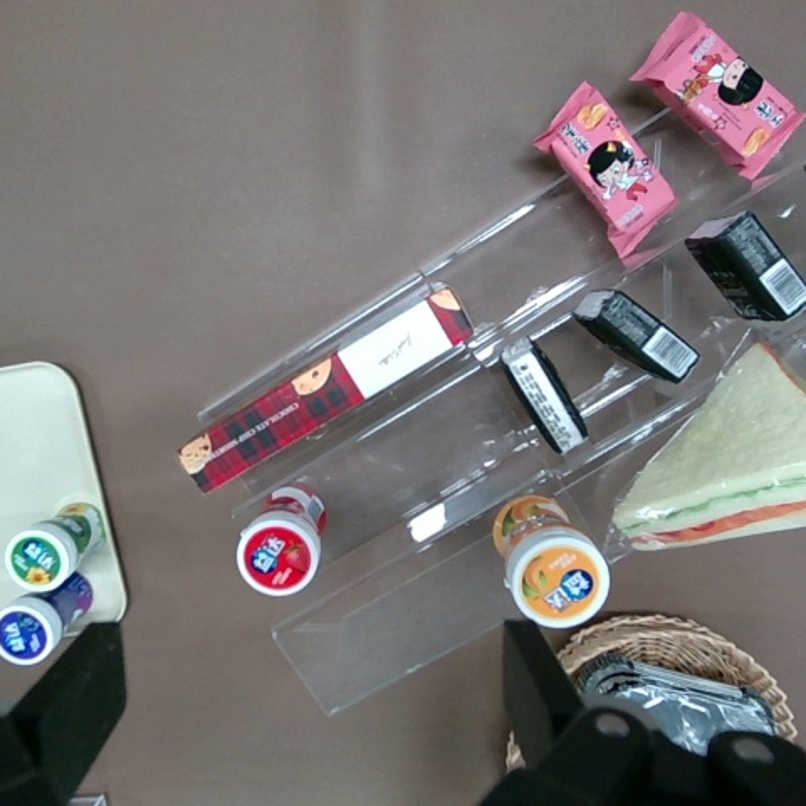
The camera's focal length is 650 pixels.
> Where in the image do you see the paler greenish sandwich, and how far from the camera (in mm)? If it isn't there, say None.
753,450, 360 mm
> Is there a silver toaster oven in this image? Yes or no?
no
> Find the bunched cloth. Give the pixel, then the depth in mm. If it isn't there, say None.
None
